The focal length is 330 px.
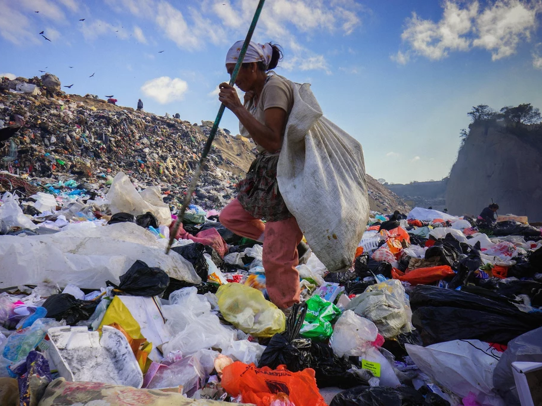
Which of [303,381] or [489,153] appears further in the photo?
[489,153]

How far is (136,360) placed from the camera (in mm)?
1340

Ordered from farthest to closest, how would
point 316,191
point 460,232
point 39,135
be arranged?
point 39,135
point 460,232
point 316,191

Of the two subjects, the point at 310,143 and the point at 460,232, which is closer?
the point at 310,143

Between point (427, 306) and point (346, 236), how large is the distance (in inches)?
18.8

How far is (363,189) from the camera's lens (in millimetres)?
1823

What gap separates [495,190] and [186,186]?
2303 cm

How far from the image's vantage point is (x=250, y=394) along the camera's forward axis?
1.22 metres

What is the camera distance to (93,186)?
7811 mm

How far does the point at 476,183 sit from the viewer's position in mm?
26457

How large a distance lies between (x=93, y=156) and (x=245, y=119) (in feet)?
37.4

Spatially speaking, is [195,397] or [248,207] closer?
[195,397]

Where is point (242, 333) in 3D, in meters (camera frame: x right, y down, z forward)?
(-0.16, 0.72, 1.82)

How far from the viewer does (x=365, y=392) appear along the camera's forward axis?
122 cm

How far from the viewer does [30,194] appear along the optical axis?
5.54 m

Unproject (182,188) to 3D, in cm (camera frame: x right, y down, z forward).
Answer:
(-314, -52, 1166)

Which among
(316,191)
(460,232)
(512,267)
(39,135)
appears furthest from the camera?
(39,135)

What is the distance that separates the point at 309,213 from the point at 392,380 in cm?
87

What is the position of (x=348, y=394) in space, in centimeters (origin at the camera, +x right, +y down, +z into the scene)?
(29, 71, 123)

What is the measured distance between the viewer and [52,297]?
174cm

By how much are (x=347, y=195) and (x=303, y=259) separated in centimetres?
102

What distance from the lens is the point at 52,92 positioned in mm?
13391

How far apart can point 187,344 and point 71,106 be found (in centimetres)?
1418
